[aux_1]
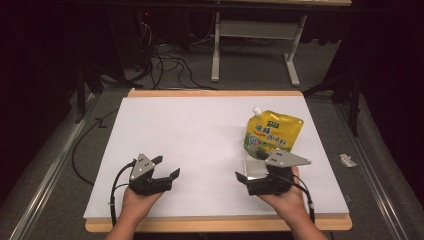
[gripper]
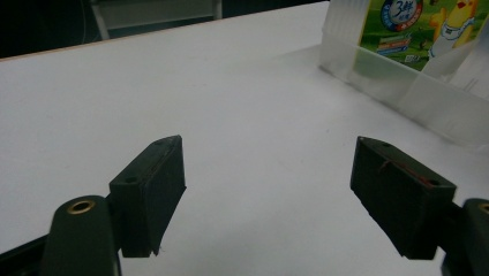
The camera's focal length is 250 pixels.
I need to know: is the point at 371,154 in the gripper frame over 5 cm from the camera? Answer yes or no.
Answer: yes
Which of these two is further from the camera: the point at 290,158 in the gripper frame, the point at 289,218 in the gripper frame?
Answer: point at 290,158 in the gripper frame
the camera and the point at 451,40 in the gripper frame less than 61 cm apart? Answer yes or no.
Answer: yes
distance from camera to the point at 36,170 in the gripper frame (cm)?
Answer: 20.2
